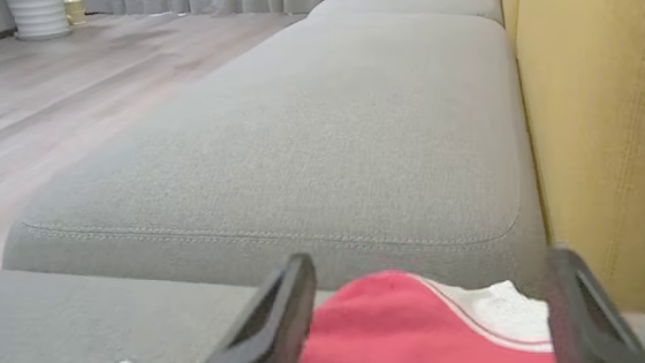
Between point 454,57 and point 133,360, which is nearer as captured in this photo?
point 133,360

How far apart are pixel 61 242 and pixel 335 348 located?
1.348 ft

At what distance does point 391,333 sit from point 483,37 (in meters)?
1.013

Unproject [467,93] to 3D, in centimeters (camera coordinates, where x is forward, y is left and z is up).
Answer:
(81.3, -21.0, 12.8)

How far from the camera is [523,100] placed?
946 mm

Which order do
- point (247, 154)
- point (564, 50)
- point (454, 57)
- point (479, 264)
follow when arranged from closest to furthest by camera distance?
point (479, 264) → point (564, 50) → point (247, 154) → point (454, 57)

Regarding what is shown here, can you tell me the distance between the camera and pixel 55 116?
208.4cm

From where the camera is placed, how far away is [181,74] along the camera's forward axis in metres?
2.494

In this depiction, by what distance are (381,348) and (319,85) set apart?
592 millimetres

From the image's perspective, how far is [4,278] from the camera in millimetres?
458

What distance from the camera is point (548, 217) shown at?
0.592m

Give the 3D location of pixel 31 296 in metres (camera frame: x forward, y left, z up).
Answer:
(0.419, 0.196, -0.080)

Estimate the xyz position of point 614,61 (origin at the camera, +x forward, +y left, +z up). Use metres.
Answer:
(0.391, -0.212, 0.089)

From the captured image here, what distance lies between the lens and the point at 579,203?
46.5 centimetres

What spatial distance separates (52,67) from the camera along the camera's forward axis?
2.776m

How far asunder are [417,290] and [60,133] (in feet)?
5.975

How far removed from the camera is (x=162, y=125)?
2.501 feet

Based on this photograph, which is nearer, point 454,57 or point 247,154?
point 247,154

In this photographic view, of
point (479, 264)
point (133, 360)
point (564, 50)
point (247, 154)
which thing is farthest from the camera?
point (247, 154)

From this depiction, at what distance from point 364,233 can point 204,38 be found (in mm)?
2823

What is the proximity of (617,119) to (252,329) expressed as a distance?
0.382 meters

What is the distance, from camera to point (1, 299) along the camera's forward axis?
0.419 m

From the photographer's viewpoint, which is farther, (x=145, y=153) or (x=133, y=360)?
(x=145, y=153)
